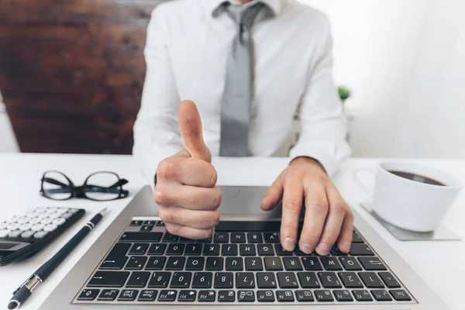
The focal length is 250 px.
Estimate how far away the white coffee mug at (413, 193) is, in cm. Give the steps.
Edges: (353, 174), (455, 198)
Physical size ~ 14.2 cm
Size in pixels = sqrt((455 - 353)**2 + (198 - 174)**2) = 105 px
Distance = focal length * physical size / size in pixels = 250 * 14.2 / 105 = 33.8 cm
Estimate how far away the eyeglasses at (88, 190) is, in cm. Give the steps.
Edges: (40, 182), (128, 182)
Physical size ~ 14.9 cm
Size in pixels = 128 - 40 = 88 px
Distance = focal length * physical size / size in pixels = 250 * 14.9 / 88 = 42.3 cm
